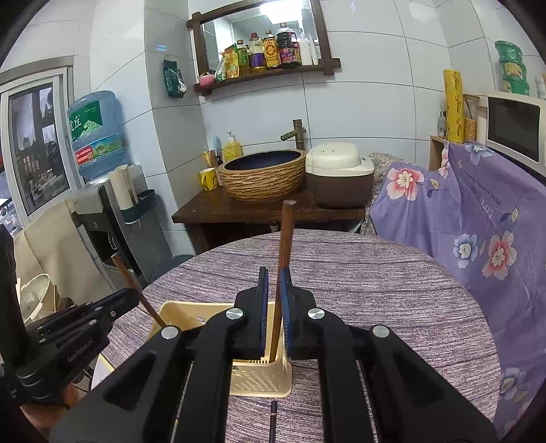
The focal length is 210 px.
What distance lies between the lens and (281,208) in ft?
2.438

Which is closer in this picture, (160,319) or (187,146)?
(160,319)

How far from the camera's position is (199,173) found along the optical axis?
106.5cm

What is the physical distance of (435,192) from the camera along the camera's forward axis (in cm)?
56.1

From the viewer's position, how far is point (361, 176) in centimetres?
59.3

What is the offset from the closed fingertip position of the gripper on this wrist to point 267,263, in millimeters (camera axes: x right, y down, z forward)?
(-17, 66, 362)

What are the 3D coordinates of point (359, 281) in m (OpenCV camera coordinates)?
(0.174, 0.126, 0.389)

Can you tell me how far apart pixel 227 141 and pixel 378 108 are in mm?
822

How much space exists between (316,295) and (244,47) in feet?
3.618

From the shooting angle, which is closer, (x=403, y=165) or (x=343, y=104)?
(x=403, y=165)

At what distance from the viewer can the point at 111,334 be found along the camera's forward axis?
1.026 feet

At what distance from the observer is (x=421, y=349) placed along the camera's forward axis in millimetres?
222

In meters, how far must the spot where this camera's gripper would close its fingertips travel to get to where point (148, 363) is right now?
0.091

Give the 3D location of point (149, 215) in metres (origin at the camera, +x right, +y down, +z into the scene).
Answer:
(-0.611, -0.023, 0.903)

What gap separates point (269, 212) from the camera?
740 millimetres

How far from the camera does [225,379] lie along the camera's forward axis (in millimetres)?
51

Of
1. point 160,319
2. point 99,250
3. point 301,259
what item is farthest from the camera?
point 99,250

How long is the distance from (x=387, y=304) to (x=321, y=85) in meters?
0.992

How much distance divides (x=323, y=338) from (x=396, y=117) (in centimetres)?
115.5

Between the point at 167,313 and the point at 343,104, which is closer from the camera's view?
the point at 167,313

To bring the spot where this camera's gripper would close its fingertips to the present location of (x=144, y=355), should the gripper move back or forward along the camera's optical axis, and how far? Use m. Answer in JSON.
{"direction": "back", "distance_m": 0.075}

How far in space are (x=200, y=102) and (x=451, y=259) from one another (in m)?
1.430

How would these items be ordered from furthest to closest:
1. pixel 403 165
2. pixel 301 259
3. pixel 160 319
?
pixel 403 165
pixel 301 259
pixel 160 319

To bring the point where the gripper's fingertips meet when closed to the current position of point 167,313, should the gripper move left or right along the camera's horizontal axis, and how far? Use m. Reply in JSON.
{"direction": "left", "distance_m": 0.127}

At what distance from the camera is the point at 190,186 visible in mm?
999

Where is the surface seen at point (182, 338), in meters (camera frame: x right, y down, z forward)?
(-0.036, 0.047, 0.069)

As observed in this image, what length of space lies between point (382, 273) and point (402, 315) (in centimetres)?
11.4
